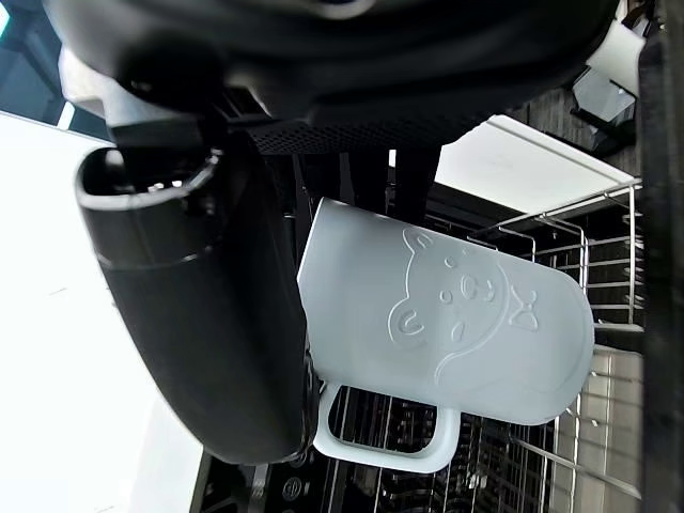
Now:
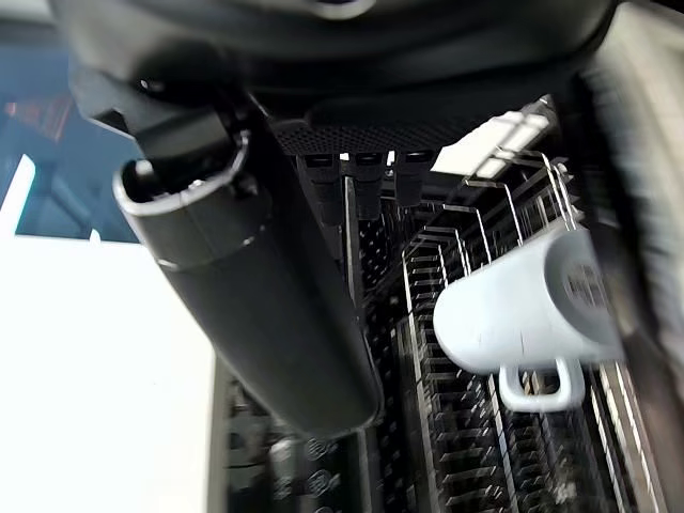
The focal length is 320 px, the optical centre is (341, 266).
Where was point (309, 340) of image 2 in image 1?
on the gripper
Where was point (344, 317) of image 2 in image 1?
on the gripper
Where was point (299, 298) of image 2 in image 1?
on the gripper
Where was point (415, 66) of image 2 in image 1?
on the gripper
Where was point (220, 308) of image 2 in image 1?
on the gripper
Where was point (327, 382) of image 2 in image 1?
on the gripper
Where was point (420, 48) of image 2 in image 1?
on the gripper
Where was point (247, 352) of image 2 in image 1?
on the gripper
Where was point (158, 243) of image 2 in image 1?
on the gripper
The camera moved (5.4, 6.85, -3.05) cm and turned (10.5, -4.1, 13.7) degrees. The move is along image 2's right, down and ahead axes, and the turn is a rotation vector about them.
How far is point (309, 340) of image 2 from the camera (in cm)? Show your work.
Match in image 1: it moves with the camera, so can't triangulate
Depth ≈ 7.2 cm
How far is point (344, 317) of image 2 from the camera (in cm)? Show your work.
Match in image 1: it moves with the camera, so can't triangulate
Depth ≈ 8.0 cm
